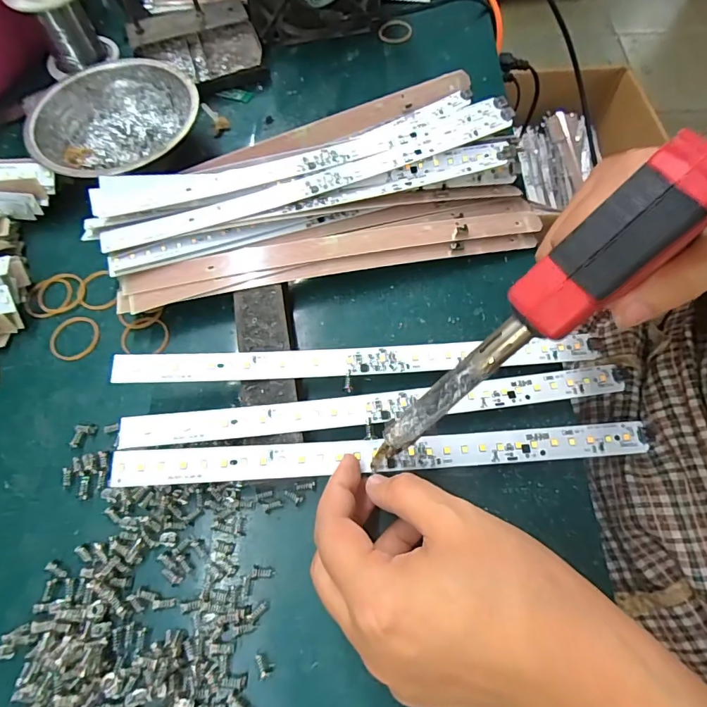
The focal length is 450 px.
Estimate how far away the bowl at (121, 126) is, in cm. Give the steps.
Opposite edges: (23, 140), (199, 96)
True size ≈ 14.4 cm
Size in the image = √((199 - 23)² + (140 - 96)²) = 181 px
Depth = focal length × true size / size in the image = 450 × 14.4 / 181 = 35.8 cm
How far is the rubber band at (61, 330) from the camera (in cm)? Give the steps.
Opposite edges: (49, 338), (99, 338)
True size ≈ 3.4 cm
Size in the image = 99 - 49 = 50 px
Depth = focal length × true size / size in the image = 450 × 3.4 / 50 = 30.6 cm
